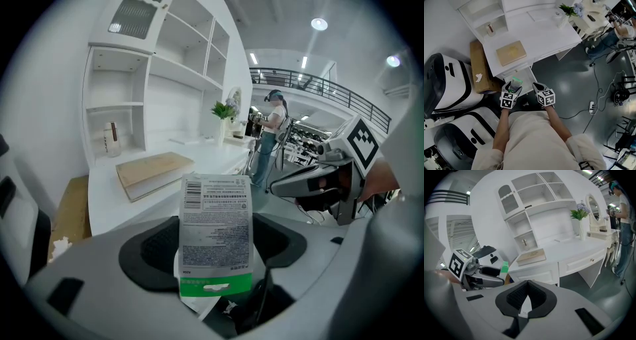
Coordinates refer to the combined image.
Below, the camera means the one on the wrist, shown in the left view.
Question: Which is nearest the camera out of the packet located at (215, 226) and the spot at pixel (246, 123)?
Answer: the packet located at (215, 226)

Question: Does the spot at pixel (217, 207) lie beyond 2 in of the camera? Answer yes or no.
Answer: yes

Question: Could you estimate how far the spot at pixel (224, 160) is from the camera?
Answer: 0.510 m

